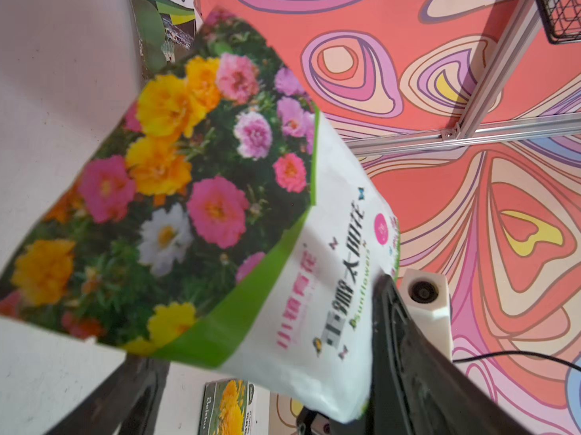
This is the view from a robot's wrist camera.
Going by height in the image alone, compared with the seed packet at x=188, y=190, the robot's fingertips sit lower.
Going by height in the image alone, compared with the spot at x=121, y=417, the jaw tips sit higher.
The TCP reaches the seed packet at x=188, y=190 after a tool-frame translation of 3 centimeters to the left, 5 centimeters up and 1 centimeter forward.
